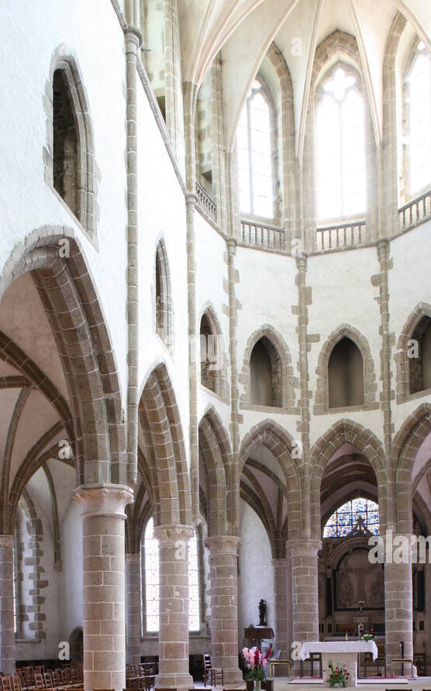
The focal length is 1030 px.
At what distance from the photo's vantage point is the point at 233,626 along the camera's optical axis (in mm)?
24565

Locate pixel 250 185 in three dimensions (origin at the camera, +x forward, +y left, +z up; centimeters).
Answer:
(2851, -96, 438)

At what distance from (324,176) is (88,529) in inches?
620

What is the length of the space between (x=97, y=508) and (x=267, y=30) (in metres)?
15.2

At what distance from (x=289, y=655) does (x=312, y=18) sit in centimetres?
1729

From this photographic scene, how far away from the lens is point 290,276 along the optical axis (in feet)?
90.7

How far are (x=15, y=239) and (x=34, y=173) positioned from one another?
4.08 ft

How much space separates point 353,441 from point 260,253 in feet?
18.0

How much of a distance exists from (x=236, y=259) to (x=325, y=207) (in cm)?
353

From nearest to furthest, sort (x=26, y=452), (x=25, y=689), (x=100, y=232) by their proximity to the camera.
(x=100, y=232)
(x=25, y=689)
(x=26, y=452)

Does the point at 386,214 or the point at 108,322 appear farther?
the point at 386,214

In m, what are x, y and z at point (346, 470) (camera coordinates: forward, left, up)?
(33.34, -4.24, -4.04)

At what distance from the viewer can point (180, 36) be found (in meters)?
23.7

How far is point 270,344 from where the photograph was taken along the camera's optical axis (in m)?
27.7

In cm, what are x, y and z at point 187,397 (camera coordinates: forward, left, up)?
(2287, 61, -114)

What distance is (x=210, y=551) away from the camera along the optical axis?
25.2 metres

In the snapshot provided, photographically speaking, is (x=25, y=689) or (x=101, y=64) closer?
(x=101, y=64)

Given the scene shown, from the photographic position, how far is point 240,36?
26.9 m

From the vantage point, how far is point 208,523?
2644 cm

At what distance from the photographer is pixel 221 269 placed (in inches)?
1022

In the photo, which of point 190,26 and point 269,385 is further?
point 269,385

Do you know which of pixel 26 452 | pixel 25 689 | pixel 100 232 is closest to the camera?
pixel 100 232

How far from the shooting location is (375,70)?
27915 millimetres
